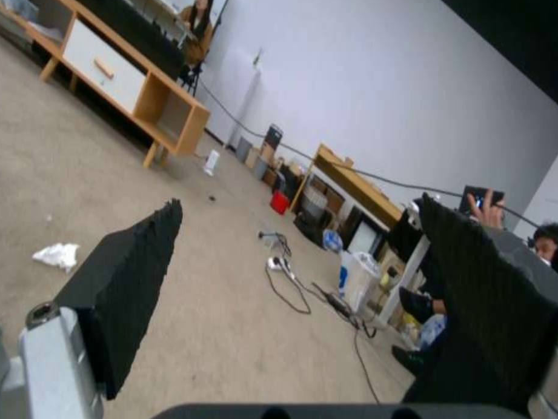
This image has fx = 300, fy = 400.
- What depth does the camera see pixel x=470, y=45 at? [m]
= 4.397
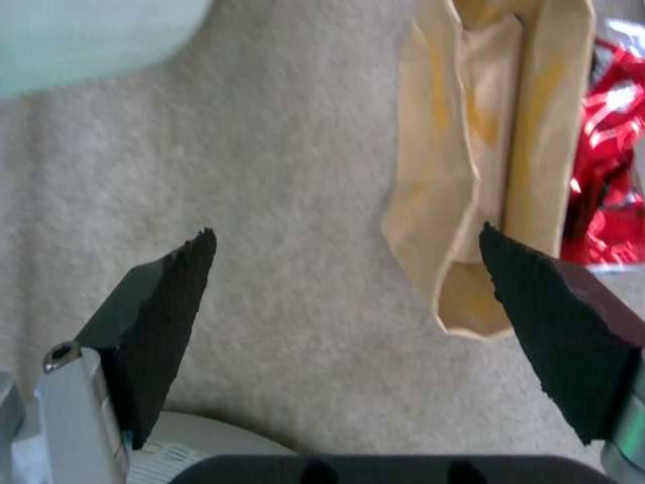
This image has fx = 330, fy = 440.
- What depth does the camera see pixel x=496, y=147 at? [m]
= 0.247
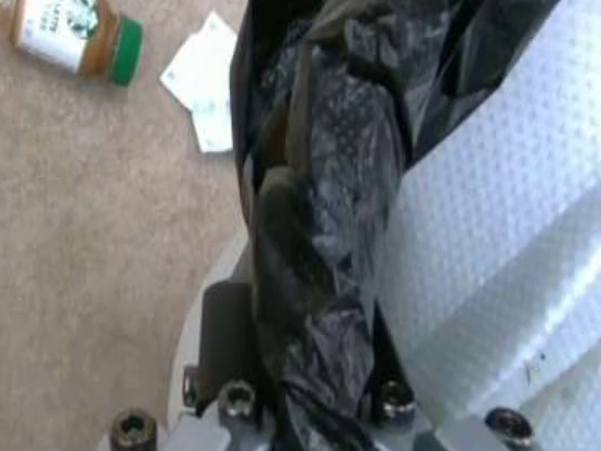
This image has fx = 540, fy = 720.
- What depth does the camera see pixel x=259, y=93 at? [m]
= 0.134
